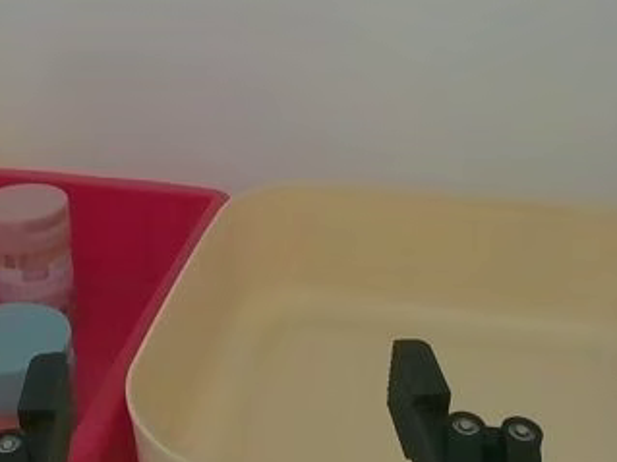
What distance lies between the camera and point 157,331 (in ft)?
1.030

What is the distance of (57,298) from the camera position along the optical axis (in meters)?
0.409

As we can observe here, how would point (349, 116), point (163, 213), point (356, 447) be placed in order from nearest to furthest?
1. point (356, 447)
2. point (163, 213)
3. point (349, 116)

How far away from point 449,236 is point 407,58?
11.8cm

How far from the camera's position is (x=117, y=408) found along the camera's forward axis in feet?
0.915

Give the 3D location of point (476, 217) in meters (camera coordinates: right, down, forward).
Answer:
(0.098, -0.008, 0.467)

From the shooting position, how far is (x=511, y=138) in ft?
1.672

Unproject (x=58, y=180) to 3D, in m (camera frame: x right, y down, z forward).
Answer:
(-0.156, -0.031, 0.460)

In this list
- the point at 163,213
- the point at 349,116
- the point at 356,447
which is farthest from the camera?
the point at 349,116

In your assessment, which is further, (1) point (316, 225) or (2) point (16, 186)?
(1) point (316, 225)

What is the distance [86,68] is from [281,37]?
0.469 feet

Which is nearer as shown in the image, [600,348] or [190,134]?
[600,348]

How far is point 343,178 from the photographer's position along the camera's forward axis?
0.534 m

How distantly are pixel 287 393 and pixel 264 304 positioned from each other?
0.075 m

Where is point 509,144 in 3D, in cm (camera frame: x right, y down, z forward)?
(12.8, -5.7, 51.1)

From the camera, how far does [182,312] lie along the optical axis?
350mm

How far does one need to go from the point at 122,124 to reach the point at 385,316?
231mm

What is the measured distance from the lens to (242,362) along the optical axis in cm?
42.2

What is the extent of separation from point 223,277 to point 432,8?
21.3cm

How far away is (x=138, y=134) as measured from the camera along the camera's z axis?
0.540 meters

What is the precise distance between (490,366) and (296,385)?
0.111 metres

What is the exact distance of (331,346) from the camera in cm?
44.2
